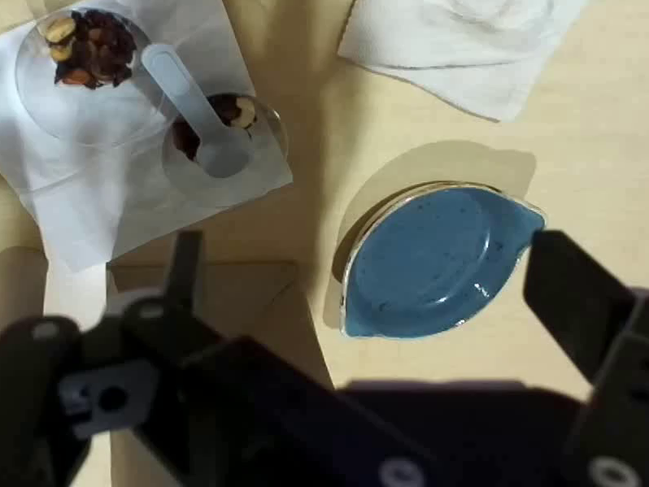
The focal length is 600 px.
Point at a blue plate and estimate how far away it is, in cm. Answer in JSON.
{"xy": [440, 245], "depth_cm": 58.9}
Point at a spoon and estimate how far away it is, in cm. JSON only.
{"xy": [224, 156], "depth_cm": 43.1}
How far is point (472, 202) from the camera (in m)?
0.566
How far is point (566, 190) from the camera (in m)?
0.602
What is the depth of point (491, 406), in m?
0.092
